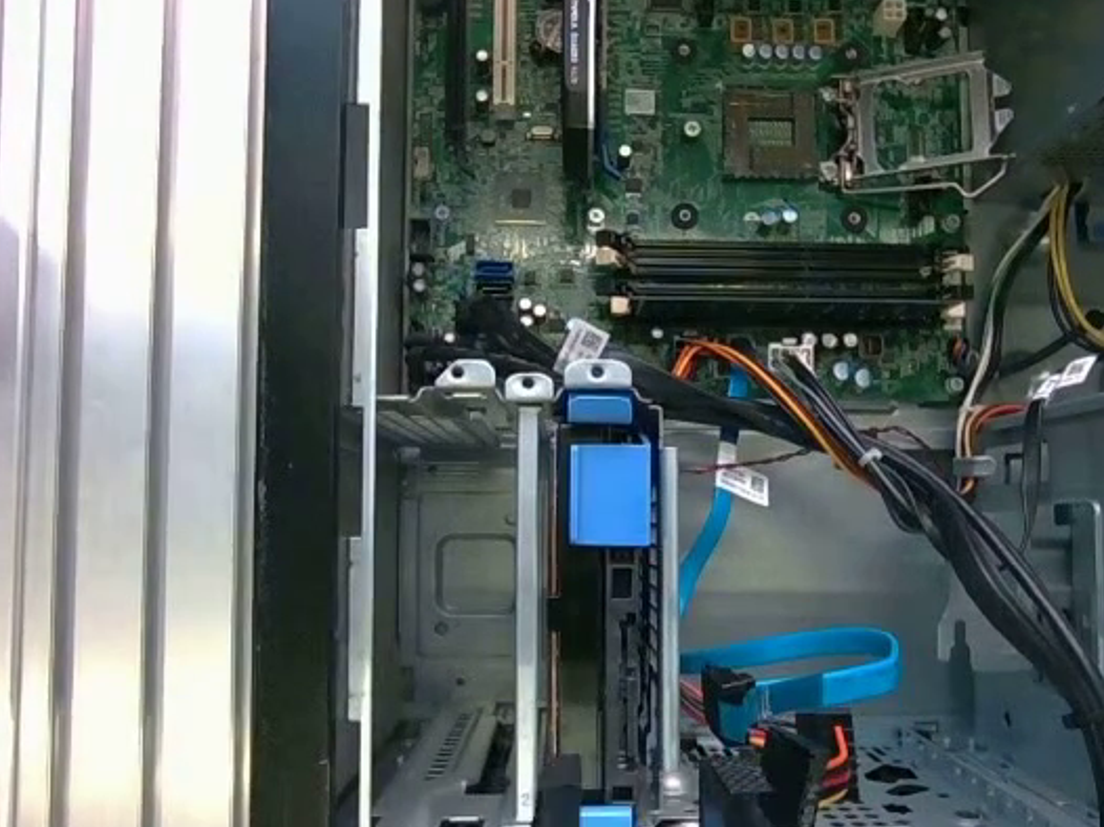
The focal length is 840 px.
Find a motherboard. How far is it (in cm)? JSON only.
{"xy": [668, 150], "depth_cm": 36.4}
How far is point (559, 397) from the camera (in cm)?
21.7
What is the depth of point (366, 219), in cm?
20.6
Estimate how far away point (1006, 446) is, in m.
0.326
